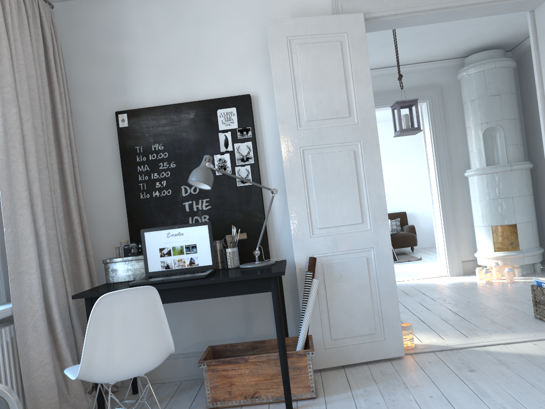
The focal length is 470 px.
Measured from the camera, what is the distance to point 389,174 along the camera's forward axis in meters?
10.2

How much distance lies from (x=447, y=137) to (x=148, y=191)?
441 cm

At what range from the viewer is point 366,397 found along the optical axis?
2601mm

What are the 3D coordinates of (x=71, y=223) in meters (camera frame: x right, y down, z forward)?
(-1.29, 0.07, 3.02)

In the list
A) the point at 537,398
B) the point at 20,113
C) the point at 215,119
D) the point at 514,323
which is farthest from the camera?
the point at 514,323

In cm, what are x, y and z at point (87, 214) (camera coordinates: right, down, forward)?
(-131, 1, 334)

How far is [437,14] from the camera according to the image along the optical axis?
329 centimetres

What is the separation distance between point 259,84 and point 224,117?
34cm

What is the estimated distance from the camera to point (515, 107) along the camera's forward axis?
18.7 ft

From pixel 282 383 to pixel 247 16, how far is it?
7.97 feet

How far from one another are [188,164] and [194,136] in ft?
0.65

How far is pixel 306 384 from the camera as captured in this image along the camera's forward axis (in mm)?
2671

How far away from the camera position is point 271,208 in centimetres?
328

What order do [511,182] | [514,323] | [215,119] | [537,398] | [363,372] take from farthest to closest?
[511,182]
[514,323]
[215,119]
[363,372]
[537,398]

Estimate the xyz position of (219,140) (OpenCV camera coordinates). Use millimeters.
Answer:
(-364, -497, 3245)

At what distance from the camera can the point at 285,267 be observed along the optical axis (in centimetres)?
269

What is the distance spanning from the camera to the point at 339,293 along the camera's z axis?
3.13 meters

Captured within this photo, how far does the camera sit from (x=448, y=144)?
6.22 metres

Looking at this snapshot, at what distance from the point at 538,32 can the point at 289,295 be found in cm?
261

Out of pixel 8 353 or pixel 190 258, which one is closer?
pixel 8 353

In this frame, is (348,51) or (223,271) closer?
(223,271)

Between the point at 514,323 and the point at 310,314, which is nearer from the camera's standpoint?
the point at 310,314

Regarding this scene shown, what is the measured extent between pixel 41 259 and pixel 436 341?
269 cm
